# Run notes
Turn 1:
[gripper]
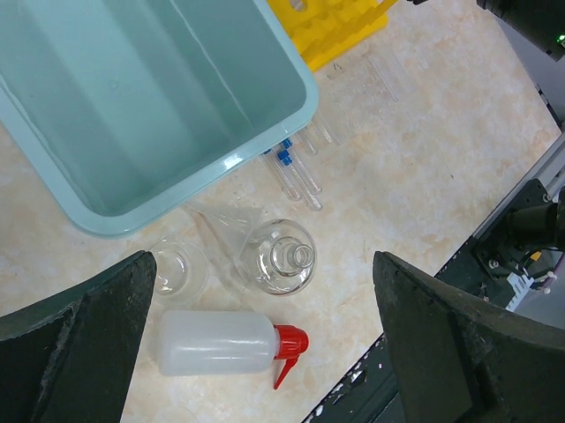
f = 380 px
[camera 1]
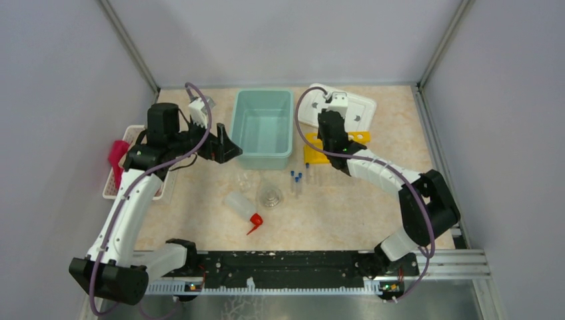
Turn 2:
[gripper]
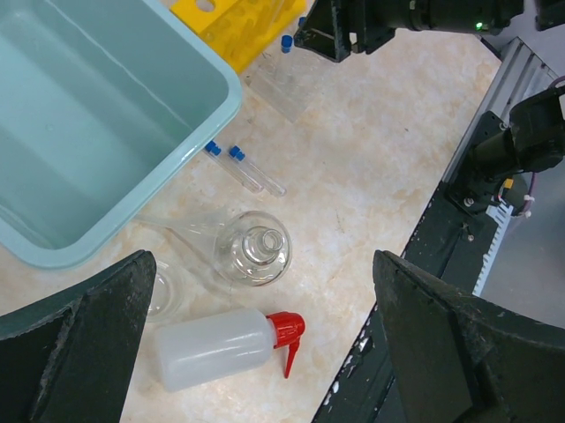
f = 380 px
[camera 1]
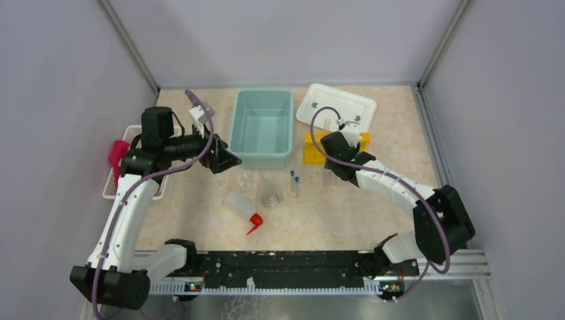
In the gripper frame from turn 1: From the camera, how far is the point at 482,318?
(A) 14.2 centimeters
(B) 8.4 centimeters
(B)

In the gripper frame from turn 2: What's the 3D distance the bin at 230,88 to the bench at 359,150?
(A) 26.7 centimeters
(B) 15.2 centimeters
(A)

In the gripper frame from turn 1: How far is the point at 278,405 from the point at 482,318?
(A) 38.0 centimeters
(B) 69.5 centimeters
(A)

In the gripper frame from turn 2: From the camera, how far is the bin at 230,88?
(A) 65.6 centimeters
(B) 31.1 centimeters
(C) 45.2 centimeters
(B)

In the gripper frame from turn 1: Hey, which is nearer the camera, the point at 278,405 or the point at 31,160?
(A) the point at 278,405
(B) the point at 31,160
(B)

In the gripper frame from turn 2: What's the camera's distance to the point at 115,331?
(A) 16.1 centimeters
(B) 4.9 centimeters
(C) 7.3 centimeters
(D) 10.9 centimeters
(D)

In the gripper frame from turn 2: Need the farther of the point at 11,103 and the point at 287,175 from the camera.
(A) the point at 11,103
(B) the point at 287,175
(B)

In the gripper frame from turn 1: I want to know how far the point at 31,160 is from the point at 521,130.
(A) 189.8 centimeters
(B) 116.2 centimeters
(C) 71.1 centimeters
(C)

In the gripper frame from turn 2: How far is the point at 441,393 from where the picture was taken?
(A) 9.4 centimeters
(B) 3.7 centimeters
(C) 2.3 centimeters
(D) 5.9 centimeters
(A)

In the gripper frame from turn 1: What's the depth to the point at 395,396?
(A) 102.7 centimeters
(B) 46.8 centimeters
(B)

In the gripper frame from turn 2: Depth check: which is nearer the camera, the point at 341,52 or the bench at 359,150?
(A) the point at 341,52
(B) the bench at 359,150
(A)

